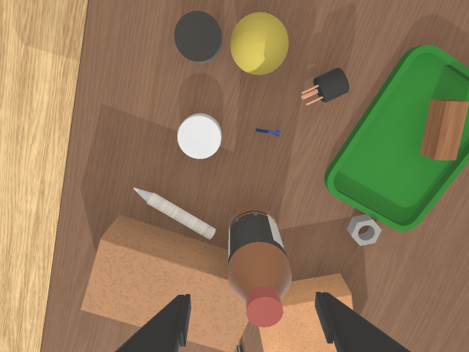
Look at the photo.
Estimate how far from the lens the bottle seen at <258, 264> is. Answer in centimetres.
Around 28.9 centimetres
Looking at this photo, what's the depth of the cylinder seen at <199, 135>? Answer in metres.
Around 0.352 metres
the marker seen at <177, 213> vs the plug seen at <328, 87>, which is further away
The marker
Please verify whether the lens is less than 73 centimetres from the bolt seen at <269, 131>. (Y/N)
Y
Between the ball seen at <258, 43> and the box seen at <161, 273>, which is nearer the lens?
The ball
